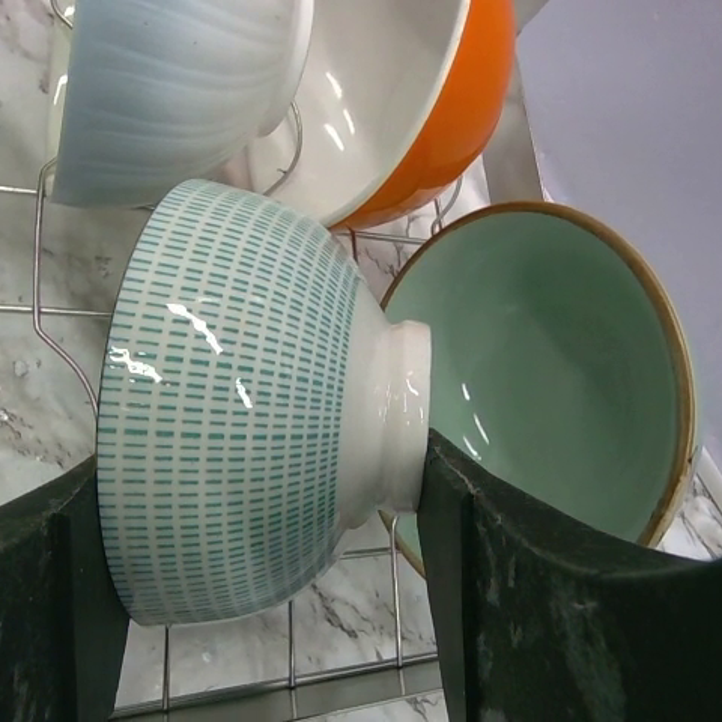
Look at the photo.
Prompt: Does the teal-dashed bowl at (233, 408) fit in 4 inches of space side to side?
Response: Yes

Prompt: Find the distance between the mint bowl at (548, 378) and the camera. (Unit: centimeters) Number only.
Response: 19.3

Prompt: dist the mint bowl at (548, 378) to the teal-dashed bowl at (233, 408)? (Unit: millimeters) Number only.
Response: 127

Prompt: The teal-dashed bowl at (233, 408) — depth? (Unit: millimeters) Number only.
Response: 104

